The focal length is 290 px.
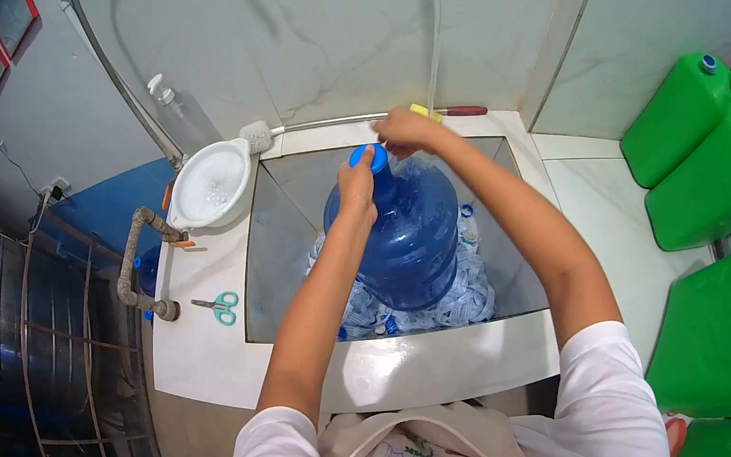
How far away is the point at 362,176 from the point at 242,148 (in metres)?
0.337

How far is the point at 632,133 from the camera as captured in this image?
490 mm

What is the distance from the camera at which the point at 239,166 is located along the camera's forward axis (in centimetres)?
57.7

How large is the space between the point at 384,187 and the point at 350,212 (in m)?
0.144

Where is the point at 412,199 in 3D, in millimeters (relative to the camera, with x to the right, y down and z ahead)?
(77, -48, 476)

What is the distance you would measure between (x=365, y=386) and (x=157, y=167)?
0.873 m

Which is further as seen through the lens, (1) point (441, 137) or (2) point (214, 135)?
(2) point (214, 135)

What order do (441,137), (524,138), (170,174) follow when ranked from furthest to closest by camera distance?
(170,174)
(524,138)
(441,137)

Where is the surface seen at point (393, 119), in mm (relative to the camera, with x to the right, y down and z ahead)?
(35, -144, 366)

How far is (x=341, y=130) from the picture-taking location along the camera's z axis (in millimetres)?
634

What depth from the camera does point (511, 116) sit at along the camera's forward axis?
2.023ft

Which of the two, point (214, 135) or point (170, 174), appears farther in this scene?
point (170, 174)

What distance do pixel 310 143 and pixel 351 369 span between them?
46.9 centimetres

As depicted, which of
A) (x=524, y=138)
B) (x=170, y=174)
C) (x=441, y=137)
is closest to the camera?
(x=441, y=137)

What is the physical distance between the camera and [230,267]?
552mm

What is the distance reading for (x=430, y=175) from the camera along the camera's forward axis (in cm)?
48.7

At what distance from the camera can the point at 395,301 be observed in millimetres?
766

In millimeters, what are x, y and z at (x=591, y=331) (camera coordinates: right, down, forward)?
(179, 84, 173)

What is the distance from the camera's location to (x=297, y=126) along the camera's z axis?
2.209ft

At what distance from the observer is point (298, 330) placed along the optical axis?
0.315 meters

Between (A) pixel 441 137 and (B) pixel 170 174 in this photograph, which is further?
(B) pixel 170 174

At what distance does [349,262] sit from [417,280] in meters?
0.330

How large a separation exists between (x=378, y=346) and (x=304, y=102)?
0.526 meters
